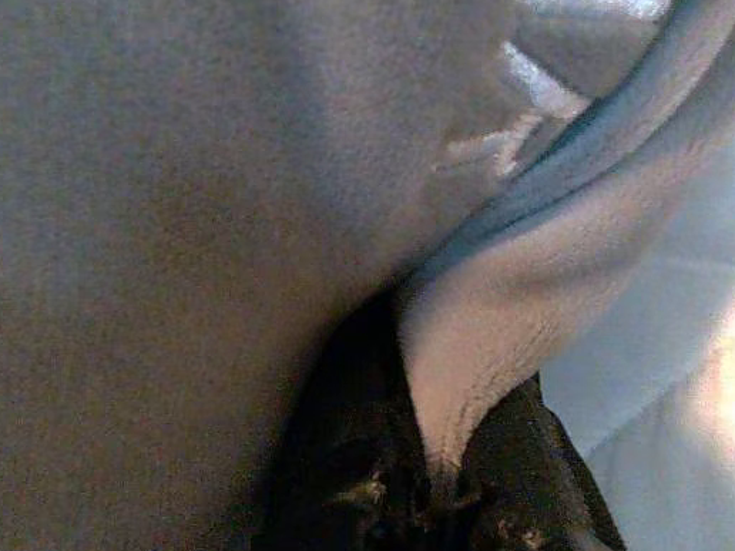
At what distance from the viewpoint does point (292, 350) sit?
2.66 inches

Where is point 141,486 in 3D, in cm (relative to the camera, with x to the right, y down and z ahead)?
(-2.4, 2.3, 6.2)

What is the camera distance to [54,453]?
58 mm

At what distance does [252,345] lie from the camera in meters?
0.064

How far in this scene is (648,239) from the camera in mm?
65

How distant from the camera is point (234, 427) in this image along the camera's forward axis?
0.217 feet

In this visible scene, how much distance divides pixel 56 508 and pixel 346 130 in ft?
0.159

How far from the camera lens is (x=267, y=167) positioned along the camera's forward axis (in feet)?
0.190

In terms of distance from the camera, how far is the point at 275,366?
6.7 cm

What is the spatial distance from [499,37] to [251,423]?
5.0cm

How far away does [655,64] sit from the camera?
0.062m

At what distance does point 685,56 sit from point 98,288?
0.065 metres

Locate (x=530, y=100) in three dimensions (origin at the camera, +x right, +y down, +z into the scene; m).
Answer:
(0.017, -0.019, 0.062)

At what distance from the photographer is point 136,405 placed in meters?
0.060

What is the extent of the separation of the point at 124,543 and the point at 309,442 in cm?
2.3

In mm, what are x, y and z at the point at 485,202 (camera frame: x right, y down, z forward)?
(13, -8, 65)

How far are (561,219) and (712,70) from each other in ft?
0.078

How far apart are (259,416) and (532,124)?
4.5 cm
